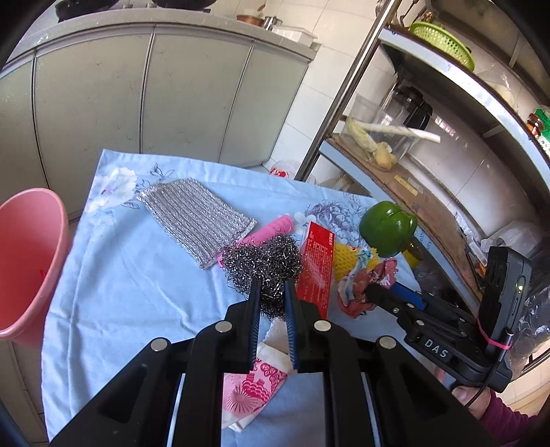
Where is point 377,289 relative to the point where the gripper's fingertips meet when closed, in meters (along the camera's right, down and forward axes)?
(0.100, 0.019, 0.049)

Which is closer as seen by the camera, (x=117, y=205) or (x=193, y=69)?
(x=117, y=205)

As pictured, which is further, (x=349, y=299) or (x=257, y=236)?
(x=257, y=236)

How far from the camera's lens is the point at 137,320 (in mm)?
152

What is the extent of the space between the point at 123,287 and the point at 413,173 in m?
0.96

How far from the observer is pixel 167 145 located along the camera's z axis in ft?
2.37

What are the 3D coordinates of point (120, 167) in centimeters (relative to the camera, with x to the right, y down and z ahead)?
(-22.5, -9.7, 24.2)

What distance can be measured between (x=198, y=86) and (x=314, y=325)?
836mm

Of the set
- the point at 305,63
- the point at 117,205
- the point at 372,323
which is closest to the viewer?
the point at 117,205

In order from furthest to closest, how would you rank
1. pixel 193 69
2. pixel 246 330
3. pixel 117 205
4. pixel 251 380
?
pixel 193 69 → pixel 117 205 → pixel 251 380 → pixel 246 330

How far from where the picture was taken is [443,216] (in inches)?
20.82

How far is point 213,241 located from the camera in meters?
0.23

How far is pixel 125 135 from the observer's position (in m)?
0.55

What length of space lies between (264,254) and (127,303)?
13.9cm

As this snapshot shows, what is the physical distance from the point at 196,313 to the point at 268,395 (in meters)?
0.10

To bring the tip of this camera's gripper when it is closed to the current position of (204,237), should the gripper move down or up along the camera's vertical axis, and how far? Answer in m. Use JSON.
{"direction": "up", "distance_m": 0.030}

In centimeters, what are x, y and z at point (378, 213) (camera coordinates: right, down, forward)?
(16.9, -3.2, 31.0)

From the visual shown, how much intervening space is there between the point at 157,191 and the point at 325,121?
0.48 metres

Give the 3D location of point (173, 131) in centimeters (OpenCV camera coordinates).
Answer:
(-39.0, -39.6, 69.5)

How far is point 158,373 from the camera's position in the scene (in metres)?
0.05

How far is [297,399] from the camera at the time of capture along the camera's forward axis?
0.15m

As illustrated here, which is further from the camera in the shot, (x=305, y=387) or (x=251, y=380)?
(x=305, y=387)

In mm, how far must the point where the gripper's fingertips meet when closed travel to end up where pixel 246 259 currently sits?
27

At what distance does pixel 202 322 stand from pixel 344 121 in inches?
24.66

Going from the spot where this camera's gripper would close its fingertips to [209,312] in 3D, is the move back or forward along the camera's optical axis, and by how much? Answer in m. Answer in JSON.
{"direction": "forward", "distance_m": 0.055}

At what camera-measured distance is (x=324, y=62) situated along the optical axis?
76.7 cm

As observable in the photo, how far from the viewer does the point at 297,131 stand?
3.472 ft
